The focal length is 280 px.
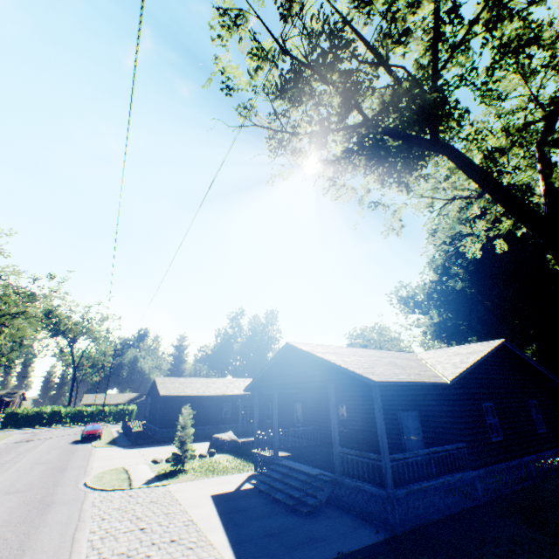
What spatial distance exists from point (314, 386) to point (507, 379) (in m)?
10.8

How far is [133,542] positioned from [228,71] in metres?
13.5

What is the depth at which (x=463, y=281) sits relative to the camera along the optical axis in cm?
2877

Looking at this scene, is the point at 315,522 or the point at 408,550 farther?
the point at 315,522

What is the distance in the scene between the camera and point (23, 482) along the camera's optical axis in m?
15.2

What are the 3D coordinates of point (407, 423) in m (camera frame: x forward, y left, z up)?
(14.29, -6.54, -7.35)

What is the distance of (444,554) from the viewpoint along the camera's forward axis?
25.0ft

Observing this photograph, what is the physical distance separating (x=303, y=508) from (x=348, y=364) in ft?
18.0

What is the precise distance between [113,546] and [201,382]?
99.4ft

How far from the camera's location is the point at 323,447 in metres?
17.8

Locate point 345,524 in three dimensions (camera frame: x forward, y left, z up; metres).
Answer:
(9.48, -2.24, -8.31)

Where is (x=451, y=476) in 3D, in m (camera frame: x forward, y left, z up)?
(10.74, -6.60, -7.57)

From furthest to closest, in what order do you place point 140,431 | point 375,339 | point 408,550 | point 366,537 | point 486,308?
1. point 375,339
2. point 140,431
3. point 486,308
4. point 366,537
5. point 408,550

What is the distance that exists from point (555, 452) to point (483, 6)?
20540 millimetres

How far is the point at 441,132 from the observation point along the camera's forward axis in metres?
10.2

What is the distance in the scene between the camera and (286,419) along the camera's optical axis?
2319cm

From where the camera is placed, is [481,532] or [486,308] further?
[486,308]

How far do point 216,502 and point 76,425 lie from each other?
171ft

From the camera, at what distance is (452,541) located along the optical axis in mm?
8164

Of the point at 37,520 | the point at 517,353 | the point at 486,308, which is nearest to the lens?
the point at 37,520

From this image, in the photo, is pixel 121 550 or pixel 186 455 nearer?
pixel 121 550

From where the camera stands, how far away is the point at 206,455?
2075 centimetres

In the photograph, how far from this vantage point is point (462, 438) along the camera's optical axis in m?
12.0
